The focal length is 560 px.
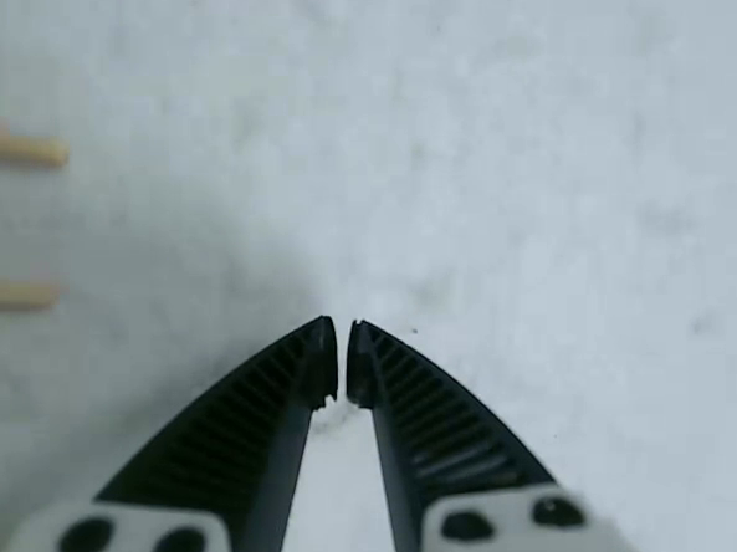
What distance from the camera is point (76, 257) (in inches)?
5.59

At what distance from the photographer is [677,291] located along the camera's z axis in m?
0.194

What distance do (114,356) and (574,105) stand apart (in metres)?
0.157

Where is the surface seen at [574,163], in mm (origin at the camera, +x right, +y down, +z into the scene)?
(67, -37, 182)

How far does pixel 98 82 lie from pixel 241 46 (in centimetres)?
3.8

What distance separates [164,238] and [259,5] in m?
0.068

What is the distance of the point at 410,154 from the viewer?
0.167m

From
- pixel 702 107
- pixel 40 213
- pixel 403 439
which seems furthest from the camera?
pixel 702 107

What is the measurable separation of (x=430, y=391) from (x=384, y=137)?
8.5cm

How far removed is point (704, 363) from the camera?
0.198 m

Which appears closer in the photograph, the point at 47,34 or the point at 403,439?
the point at 403,439

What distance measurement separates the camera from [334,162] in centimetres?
16.0

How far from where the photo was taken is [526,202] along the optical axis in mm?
177

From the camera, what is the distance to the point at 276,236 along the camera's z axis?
0.512 ft

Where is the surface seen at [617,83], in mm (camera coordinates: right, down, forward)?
(83, -64, 187)

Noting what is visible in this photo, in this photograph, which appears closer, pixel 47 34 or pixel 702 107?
pixel 47 34

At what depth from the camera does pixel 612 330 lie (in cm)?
18.6

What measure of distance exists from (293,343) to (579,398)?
10.8 cm

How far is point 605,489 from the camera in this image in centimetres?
18.6

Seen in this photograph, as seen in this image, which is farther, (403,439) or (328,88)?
(328,88)

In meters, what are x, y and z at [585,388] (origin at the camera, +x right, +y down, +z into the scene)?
(0.072, 0.037, 0.185)

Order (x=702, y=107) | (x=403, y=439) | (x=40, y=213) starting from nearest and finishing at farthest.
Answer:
(x=403, y=439) < (x=40, y=213) < (x=702, y=107)

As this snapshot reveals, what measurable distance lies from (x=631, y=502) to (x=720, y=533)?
4.4cm
